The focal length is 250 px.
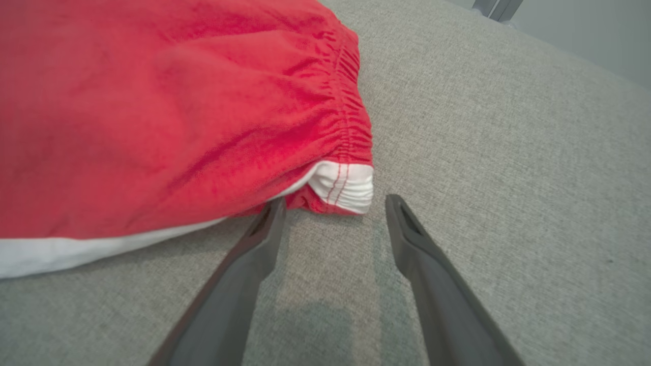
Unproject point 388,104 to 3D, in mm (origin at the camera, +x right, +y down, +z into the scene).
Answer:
(41, -50, 161)

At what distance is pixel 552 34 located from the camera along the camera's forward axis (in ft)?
1.408

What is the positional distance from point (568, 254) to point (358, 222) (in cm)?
11.2

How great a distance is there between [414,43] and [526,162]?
0.388ft

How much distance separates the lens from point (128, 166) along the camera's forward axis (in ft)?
0.323

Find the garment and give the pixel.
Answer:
[177,111]

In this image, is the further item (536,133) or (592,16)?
(592,16)

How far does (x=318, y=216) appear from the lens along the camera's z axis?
0.127 meters

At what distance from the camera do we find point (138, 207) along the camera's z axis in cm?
9.3

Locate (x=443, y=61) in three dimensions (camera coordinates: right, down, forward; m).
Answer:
(0.089, -0.090, 0.185)

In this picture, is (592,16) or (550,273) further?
(592,16)

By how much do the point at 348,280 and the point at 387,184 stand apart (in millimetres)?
54

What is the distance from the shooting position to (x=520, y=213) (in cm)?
13.4

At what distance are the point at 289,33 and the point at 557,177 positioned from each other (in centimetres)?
17.2

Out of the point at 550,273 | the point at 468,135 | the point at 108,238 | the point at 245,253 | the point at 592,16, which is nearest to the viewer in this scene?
the point at 245,253

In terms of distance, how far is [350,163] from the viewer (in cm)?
10.0

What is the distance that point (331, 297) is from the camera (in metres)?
0.113

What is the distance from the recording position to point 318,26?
0.397 feet
